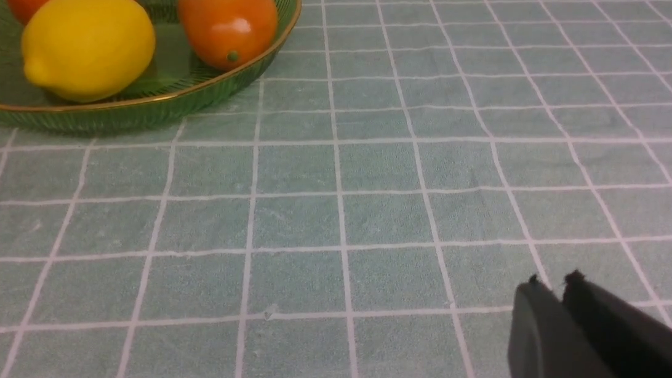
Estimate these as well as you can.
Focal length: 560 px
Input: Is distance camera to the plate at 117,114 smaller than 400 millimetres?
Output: Yes.
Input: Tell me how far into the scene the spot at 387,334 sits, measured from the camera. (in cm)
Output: 24.4
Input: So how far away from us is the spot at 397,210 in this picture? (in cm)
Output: 29.8
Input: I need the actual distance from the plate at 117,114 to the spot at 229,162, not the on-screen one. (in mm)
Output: 67
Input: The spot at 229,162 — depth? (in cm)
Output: 32.4
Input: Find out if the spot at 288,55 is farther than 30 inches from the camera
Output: No.
